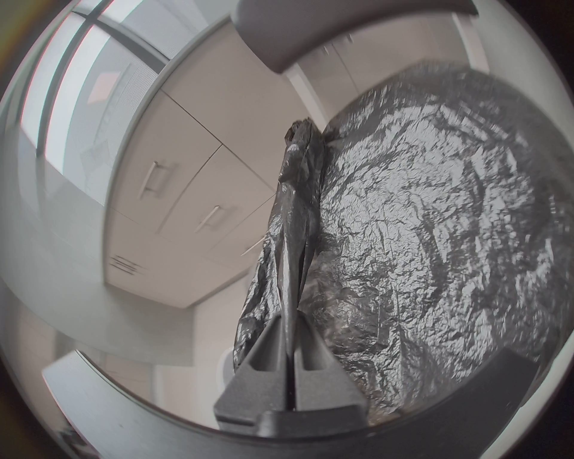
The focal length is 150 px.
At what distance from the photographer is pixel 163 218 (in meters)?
0.461

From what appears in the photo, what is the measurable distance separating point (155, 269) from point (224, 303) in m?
0.484

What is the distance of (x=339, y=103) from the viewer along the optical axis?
324 millimetres

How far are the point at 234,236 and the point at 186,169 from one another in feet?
1.014

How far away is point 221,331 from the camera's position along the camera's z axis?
0.826 m

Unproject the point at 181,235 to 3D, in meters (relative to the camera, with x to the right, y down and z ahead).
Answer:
(-0.410, 0.019, 0.533)

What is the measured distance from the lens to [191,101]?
25.6 centimetres

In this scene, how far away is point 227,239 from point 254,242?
0.113 meters

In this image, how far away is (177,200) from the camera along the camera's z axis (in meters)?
0.428

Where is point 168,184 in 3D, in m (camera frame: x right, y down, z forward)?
(-0.357, -0.136, 0.384)

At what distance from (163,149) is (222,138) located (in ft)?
0.545

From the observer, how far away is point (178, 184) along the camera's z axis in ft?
1.295

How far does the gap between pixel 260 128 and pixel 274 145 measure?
59mm

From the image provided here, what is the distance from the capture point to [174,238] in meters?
0.533

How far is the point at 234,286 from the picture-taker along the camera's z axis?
3.116ft

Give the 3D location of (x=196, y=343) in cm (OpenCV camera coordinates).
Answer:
(-68.9, 86.0, 90.5)

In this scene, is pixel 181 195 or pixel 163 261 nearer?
pixel 181 195

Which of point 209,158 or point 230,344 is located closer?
point 209,158

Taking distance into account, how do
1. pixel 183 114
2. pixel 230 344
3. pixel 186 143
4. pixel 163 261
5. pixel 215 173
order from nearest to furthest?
1. pixel 183 114
2. pixel 186 143
3. pixel 215 173
4. pixel 163 261
5. pixel 230 344

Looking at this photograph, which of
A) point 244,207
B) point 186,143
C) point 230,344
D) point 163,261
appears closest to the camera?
point 186,143

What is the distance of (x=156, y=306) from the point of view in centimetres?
87.4

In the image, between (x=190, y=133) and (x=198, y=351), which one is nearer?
(x=190, y=133)

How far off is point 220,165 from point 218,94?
18.4 centimetres
